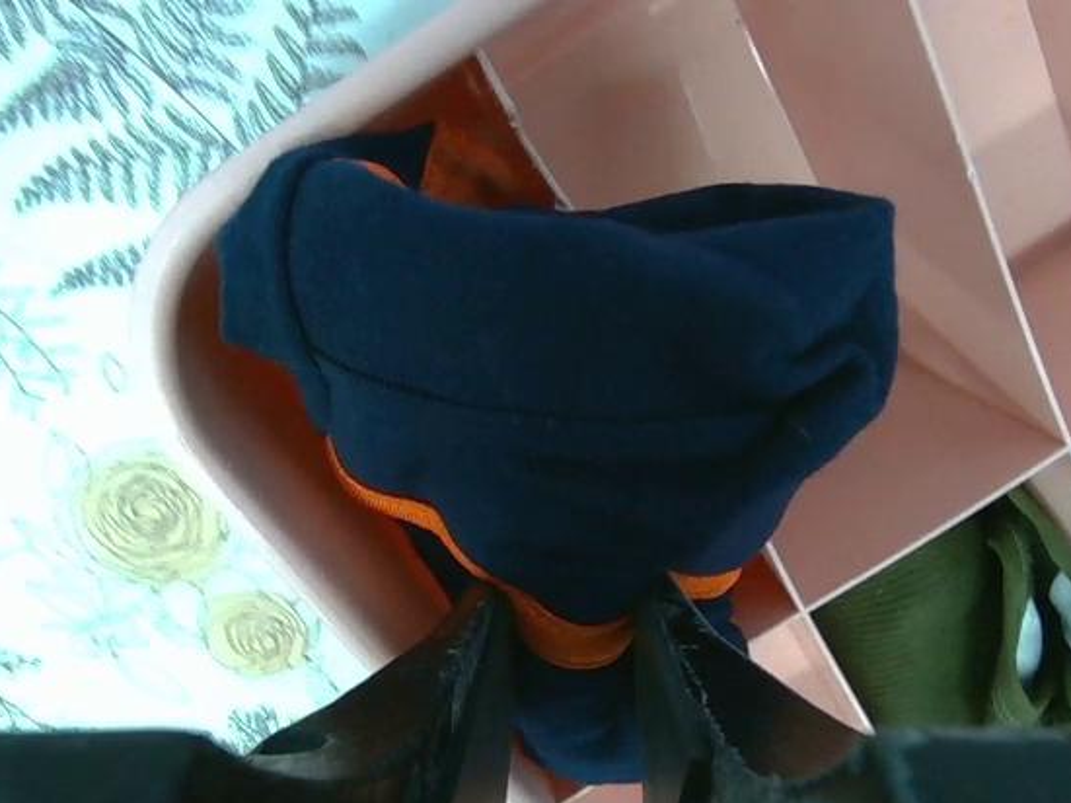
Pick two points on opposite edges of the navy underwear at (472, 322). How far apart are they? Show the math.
Actual size ≈ 8.1 cm
Opposite edges: (261, 181), (778, 526)
Size in the image = sqrt((778 - 261)^2 + (526 - 181)^2) = 622 px
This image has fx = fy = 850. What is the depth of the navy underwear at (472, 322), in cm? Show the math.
Distance = focal length * actual size / size in the image = 850 * 8.1 / 622 = 11.1 cm
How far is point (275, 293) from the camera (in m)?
0.100
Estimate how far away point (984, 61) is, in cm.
19.5
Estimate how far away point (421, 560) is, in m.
0.142
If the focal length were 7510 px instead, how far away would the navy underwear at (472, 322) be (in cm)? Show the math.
Distance = focal length * actual size / size in the image = 7510 * 8.1 / 622 = 97.8 cm
